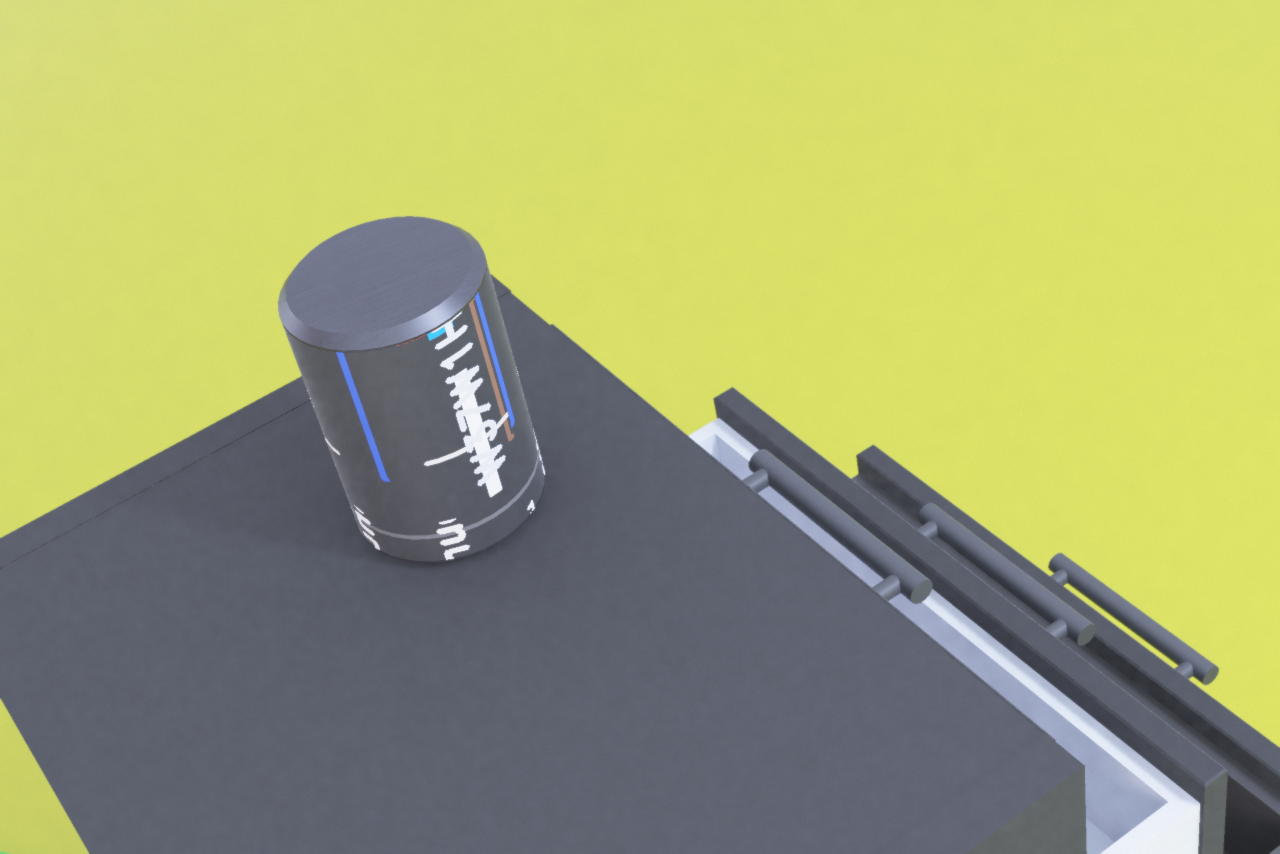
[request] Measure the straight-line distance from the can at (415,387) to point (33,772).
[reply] 30.4 inches
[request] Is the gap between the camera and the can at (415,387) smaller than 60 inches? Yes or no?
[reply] Yes
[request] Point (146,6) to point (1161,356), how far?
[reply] 49.9 inches
